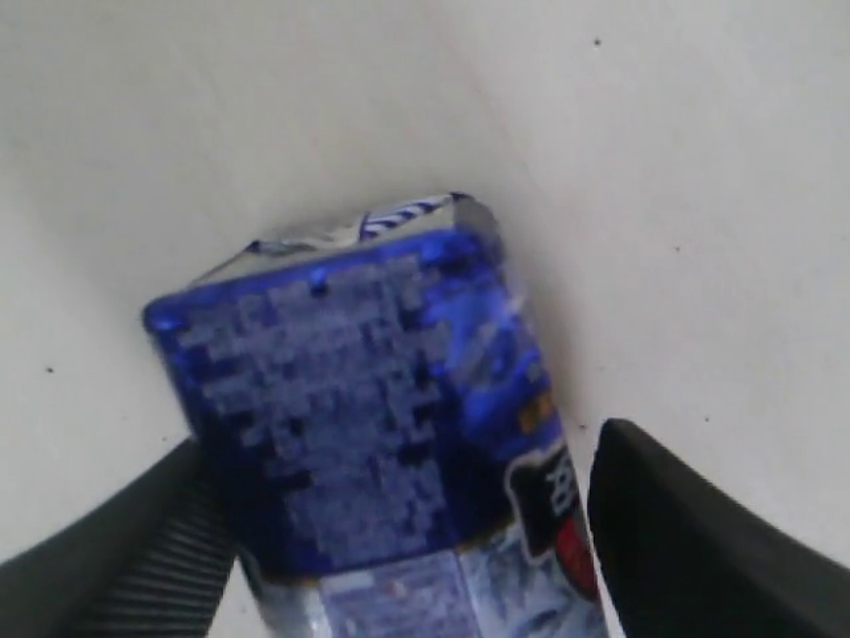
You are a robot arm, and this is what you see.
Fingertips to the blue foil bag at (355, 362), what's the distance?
The gap is 51 mm.
